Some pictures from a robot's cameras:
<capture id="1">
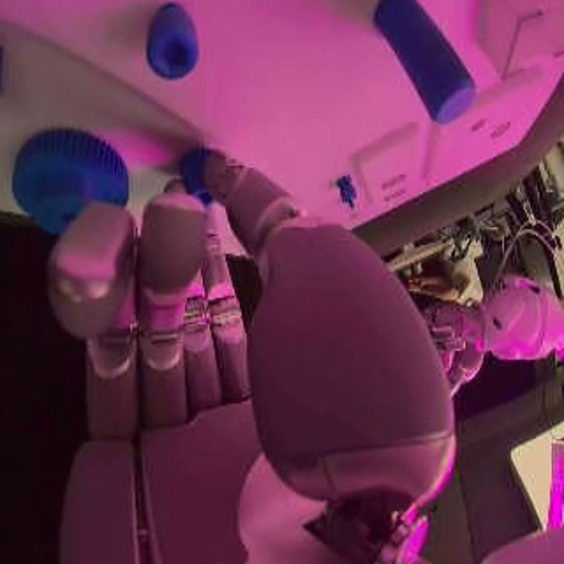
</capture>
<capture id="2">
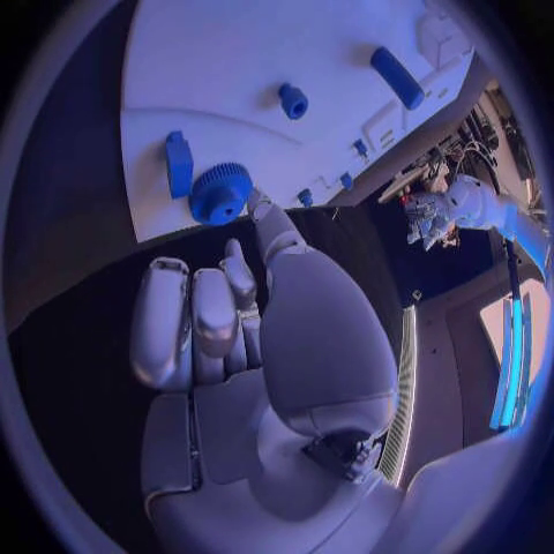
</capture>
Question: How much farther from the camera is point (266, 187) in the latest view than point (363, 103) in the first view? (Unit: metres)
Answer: 0.068 m

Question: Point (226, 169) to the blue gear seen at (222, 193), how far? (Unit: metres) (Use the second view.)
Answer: 0.016 m

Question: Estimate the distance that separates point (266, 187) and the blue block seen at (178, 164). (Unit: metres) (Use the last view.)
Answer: 0.123 m

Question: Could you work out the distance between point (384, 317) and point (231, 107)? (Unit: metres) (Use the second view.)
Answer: 1.779 m

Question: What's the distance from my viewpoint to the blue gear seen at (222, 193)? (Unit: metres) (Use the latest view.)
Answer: 0.112 m

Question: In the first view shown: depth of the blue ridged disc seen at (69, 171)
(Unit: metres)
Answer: 0.069 m

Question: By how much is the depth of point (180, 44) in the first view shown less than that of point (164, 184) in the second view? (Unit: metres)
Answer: 0.047 m

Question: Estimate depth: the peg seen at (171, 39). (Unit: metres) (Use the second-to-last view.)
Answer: 0.038 m

